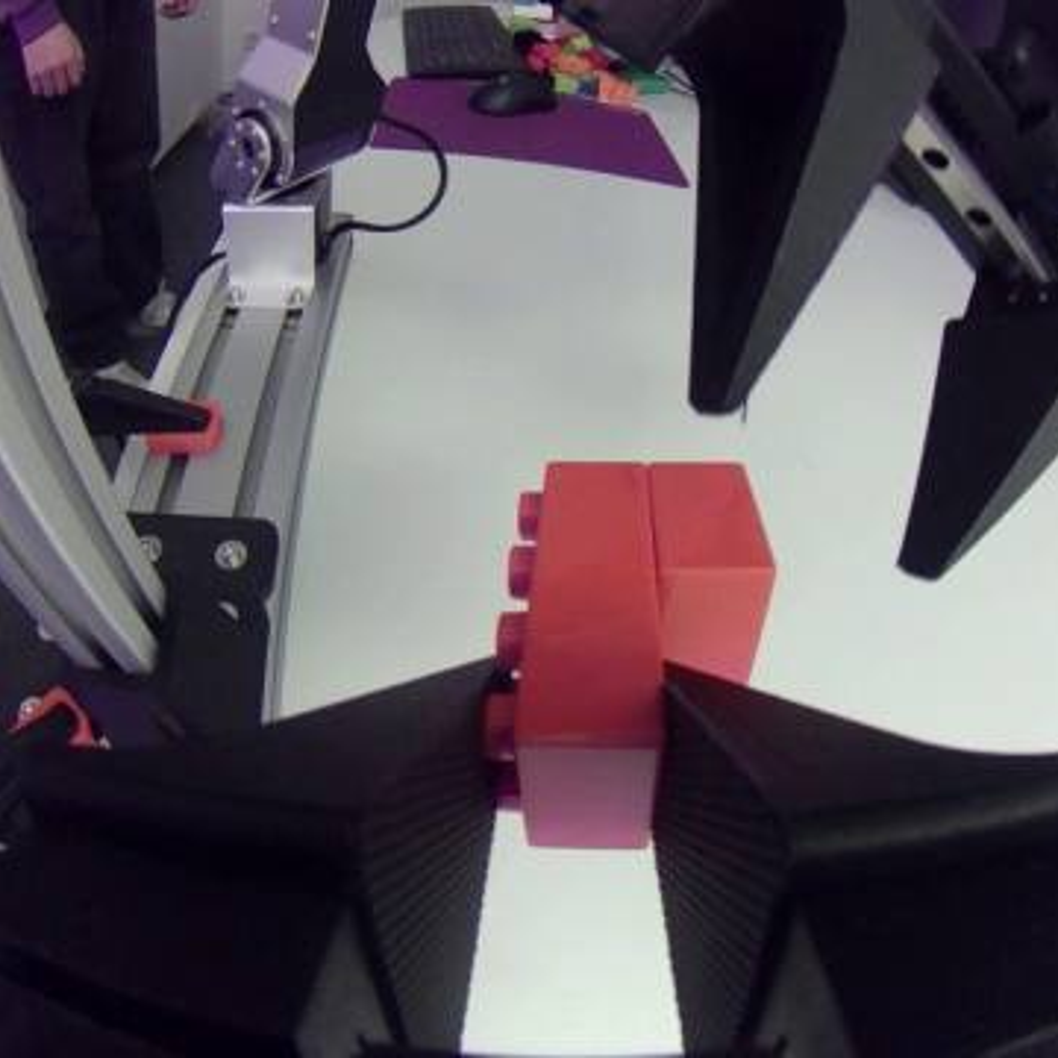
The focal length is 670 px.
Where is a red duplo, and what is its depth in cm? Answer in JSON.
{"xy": [668, 589], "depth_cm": 12.3}
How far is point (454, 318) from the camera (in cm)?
44.4
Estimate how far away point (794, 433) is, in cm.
45.3
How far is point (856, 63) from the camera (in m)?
0.083
